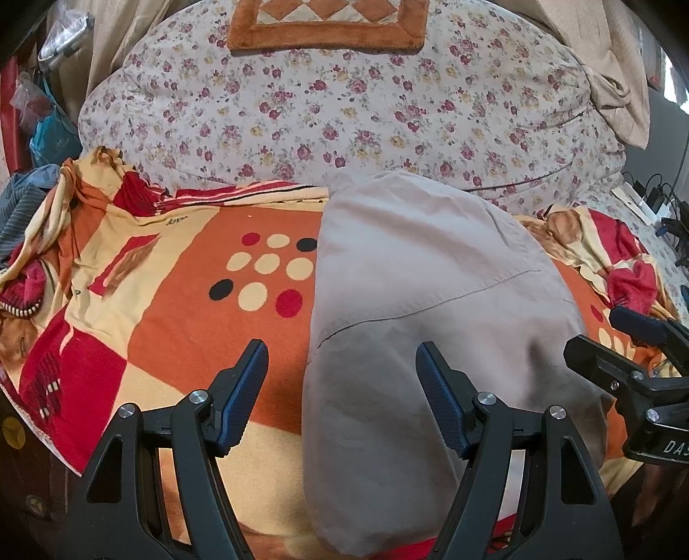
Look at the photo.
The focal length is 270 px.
Farther one, the surface at <520, 410> or the surface at <438, 434>? Answer: The surface at <438, 434>.
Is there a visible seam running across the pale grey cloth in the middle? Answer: Yes, a seam runs across the pale grey cloth.
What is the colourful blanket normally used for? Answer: Keeping warm in bed
What's the distance from my viewpoint to the beige garment at <421, 310> in millimeters? Answer: 169 mm.
Guess how far the surface at <301, 178> is from the lens. (Unit: millimeters) Answer: 457 mm.
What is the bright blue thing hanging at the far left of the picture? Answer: It looks like a blue plastic bag.
Tell me the distance between the camera and the big floral duvet at <344, 111>. (Unit: millimeters) Answer: 422 mm.
